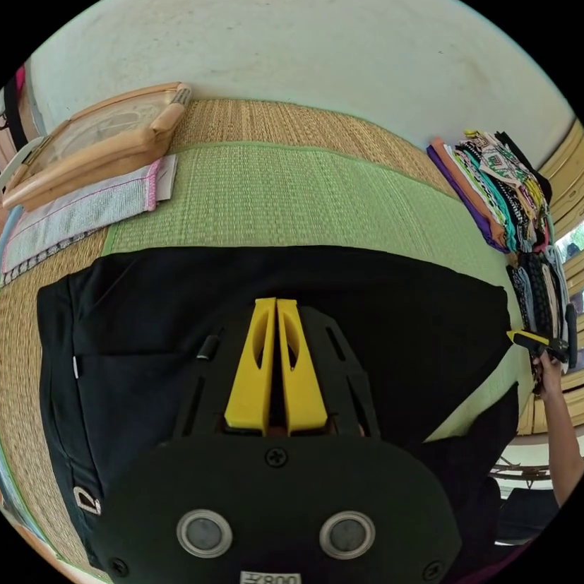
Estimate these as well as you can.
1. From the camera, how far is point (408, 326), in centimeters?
About 27 cm.
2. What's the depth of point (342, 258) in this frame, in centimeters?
Point (342, 258) sits about 27 cm away.
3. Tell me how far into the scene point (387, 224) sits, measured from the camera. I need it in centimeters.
35 cm, roughly.
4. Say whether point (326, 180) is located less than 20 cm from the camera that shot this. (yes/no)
No.
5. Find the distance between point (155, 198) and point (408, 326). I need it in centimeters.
Best guess: 41 cm.
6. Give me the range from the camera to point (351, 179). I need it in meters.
I'd say 0.37 m.
